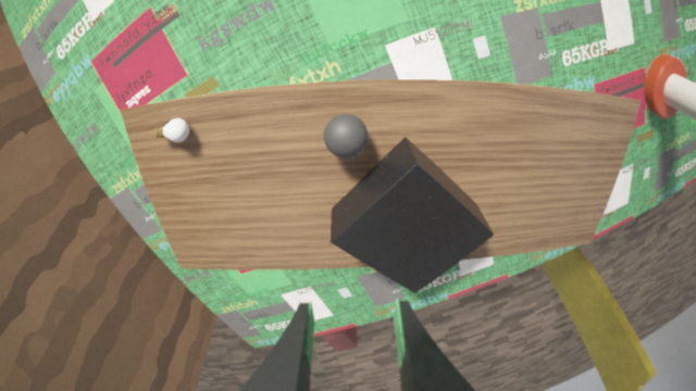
If I wanted my jaws lined up with the bulb at 173,130, how far would I slide sideways?
Options: right 7.1 inches | left 7.1 inches
left 7.1 inches
If I wanted my jaws lined up with the box at 408,219, how far would I slide sideways?
Options: right 2.2 inches | left 2.2 inches
right 2.2 inches
If I wanted my jaws lined up with pixel 398,95, how far would I slide sideways?
Options: left 1.9 inches | right 1.9 inches
right 1.9 inches
If I wanted my jaws lined up with pixel 214,141, how far would I slide sideways?
Options: left 5.8 inches | right 5.8 inches
left 5.8 inches
If I wanted my jaws lined up with pixel 538,32, how far would I slide sideways?
Options: left 7.7 inches | right 7.7 inches
right 7.7 inches
How far to go forward till I'm level with the bulb at 173,130?
Options: 4.0 inches | 7.8 inches
7.8 inches
How far past the fingertips, in the pointing direction, is the ball at 345,136?
Options: 1.8 inches | 4.5 inches | 7.2 inches | 2.8 inches
7.2 inches
Tool tip moves 3.7 inches along its heading. Still short of the box at 408,219 afterwards?
Options: Yes | No
Yes
